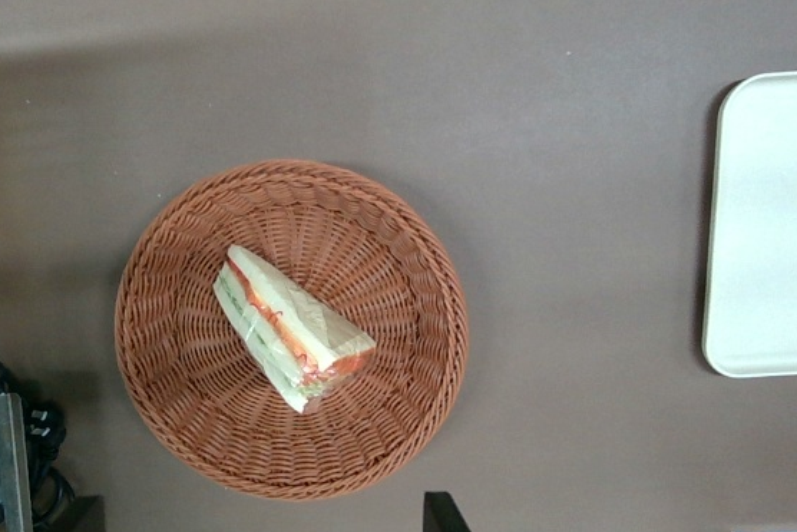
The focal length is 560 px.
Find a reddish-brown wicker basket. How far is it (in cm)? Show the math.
Position in the image: (331, 227)
Opposite edges: (116, 330), (466, 330)
Apparent size = 466 - 116 = 350 px
Physical size: about 28.8 cm
Distance from the camera = focal length * physical size / apparent size = 560 * 28.8 / 350 = 46.1 cm
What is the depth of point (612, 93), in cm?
46.7
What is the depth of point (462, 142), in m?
0.477
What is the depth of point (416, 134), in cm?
47.6
